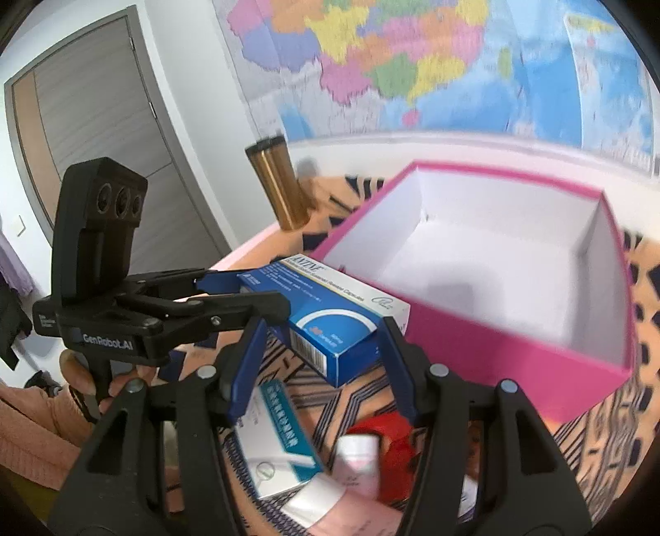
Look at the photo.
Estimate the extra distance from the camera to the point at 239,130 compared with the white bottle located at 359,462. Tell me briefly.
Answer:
The gap is 605mm.
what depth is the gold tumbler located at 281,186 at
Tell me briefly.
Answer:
The gold tumbler located at 281,186 sits about 482mm away.
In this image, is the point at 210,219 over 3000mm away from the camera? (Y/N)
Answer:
N
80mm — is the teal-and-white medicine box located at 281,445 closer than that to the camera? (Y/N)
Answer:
N
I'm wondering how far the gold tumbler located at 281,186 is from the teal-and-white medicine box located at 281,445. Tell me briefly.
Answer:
Looks like 435mm.
